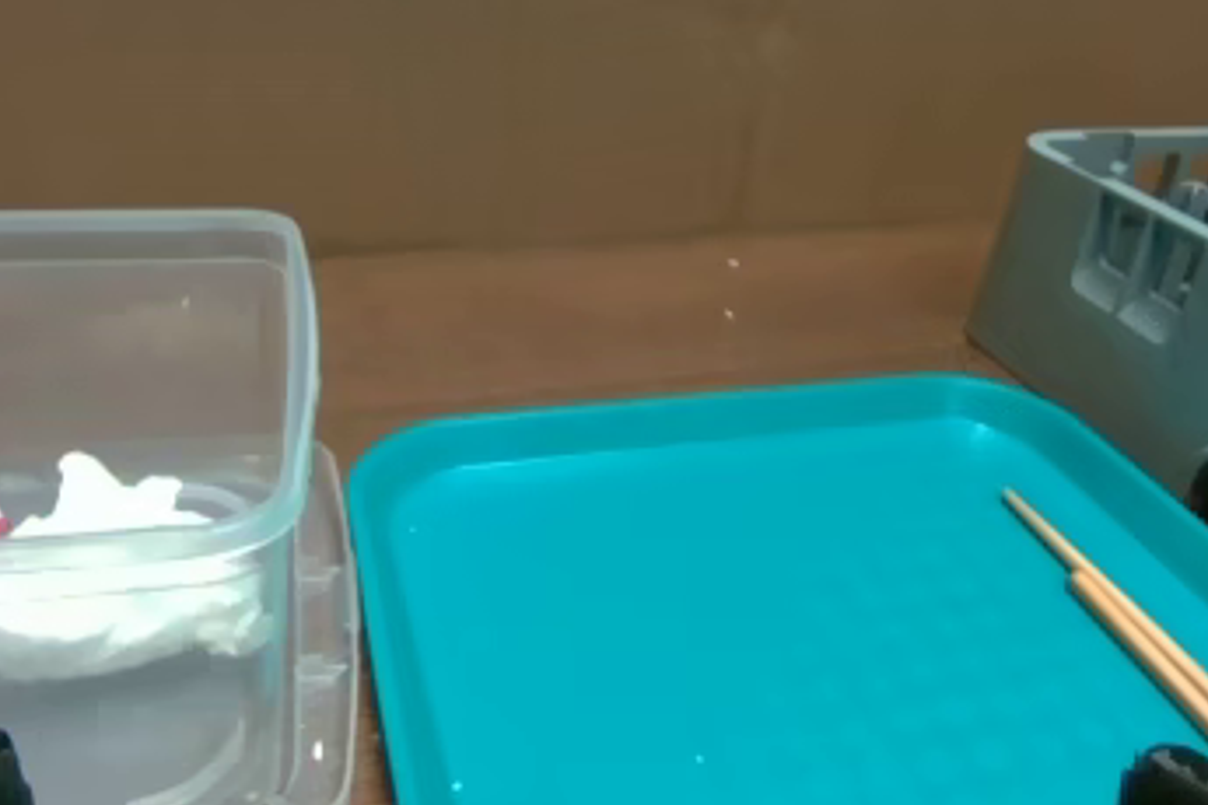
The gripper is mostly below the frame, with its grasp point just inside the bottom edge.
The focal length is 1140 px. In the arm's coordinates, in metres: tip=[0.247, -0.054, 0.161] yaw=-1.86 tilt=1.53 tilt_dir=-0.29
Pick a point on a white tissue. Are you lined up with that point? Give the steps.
White tissue: at (71, 624)
Going straight down, the gripper lands: below the image
Offset right in the image ≈ -0.104 m
Offset up in the image ≈ 0.126 m
Image right, in the arm's axes = (cos(yaw), sin(yaw)) = (cos(-1.86), sin(-1.86)) = (-0.285, -0.958)
Image up, in the arm's axes = (-sin(yaw), cos(yaw)) = (0.958, -0.285)
Move = offset right * image right + offset up * image up = -0.104 * (-0.285, -0.958) + 0.126 * (0.958, -0.285) = (0.150, 0.064) m
Target = tip + move = (0.247, -0.054) + (0.150, 0.064) = (0.397, 0.010) m
Length of the move = sqrt(0.150^2 + 0.064^2) = 0.163 m
Lined up (within 0.02 m)? 0.163 >= 0.02, so no
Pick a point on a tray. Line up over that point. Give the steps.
Tray: at (772, 719)
Going straight down, the gripper lands: below the image
Offset right in the image ≈ 0.071 m
Offset up in the image ≈ 0.182 m
Image right, in the arm's axes = (cos(yaw), sin(yaw)) = (cos(-1.86), sin(-1.86)) = (-0.285, -0.958)
Image up, in the arm's axes = (-sin(yaw), cos(yaw)) = (0.958, -0.285)
Move = offset right * image right + offset up * image up = 0.071 * (-0.285, -0.958) + 0.182 * (0.958, -0.285) = (0.154, -0.120) m
Target = tip + move = (0.247, -0.054) + (0.154, -0.120) = (0.401, -0.174) m
Length of the move = sqrt(0.154^2 + (-0.120)^2) = 0.195 m
Lined up before moving (within 0.02 m)? 0.195 >= 0.02, so no
